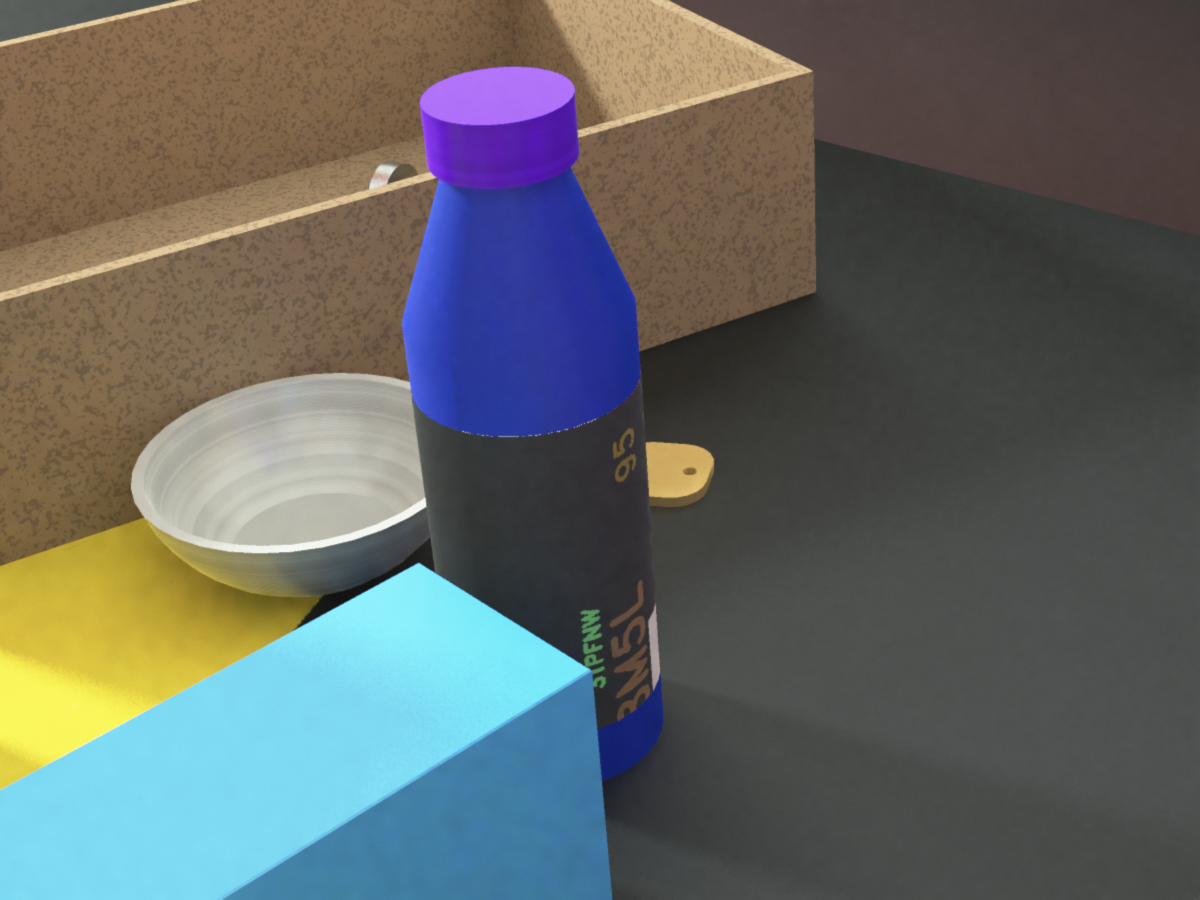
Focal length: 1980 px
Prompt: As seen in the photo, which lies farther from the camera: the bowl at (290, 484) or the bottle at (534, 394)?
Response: the bowl

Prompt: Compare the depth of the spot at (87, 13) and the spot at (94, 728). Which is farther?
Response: the spot at (87, 13)

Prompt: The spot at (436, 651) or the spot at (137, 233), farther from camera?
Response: the spot at (137, 233)

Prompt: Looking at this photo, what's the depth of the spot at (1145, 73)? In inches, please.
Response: 31.0 inches

